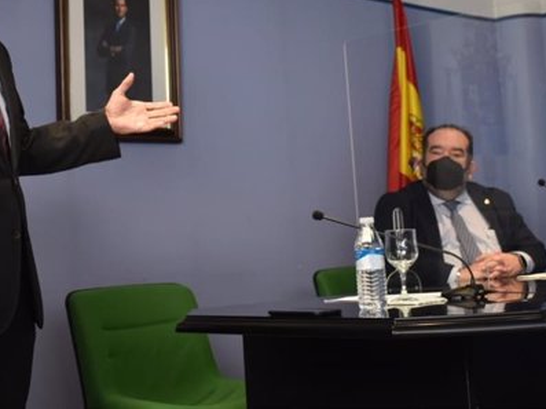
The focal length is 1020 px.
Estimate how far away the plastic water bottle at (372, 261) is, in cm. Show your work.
Endpoints: (367, 216), (373, 317)
Actual size ≈ 25.5 cm
Size in pixels = √((373 - 367)² + (317 - 216)²) = 101 px
Depth = focal length × actual size / size in pixels = 1020 × 25.5 / 101 = 257.5 cm
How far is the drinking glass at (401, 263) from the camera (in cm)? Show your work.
Endpoints: (400, 229), (404, 299)
Actual size ≈ 19.1 cm
Size in pixels = √((404 - 400)² + (299 - 229)²) = 70 px
Depth = focal length × actual size / size in pixels = 1020 × 19.1 / 70 = 278.3 cm
